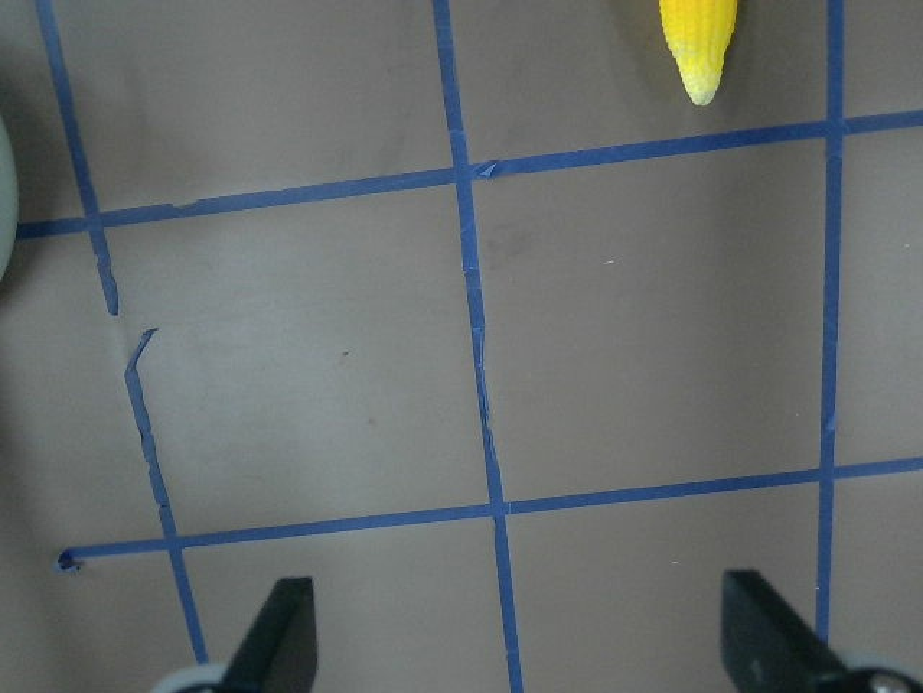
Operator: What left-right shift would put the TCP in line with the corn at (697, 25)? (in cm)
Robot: Right 11.8cm.
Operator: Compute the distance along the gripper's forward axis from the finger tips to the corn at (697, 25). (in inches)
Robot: 9.6in.
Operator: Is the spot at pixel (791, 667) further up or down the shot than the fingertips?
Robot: Down.
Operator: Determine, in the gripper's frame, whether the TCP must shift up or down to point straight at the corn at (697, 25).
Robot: Up.
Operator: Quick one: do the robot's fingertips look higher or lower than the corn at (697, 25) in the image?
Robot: Lower.
